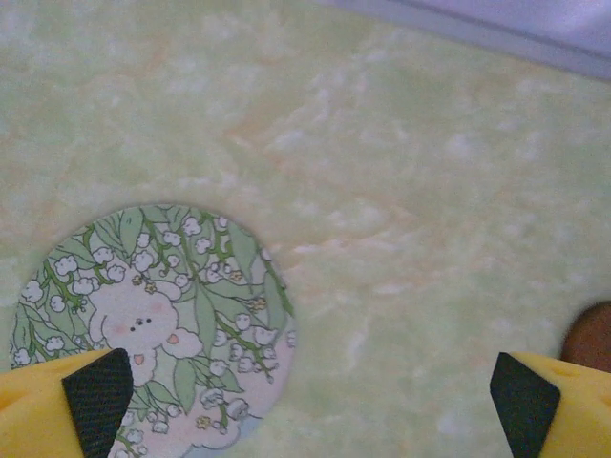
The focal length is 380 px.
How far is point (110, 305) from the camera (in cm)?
24.6
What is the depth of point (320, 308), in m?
0.28
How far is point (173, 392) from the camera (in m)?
0.25
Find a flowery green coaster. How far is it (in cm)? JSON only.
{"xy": [168, 283], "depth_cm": 25.3}
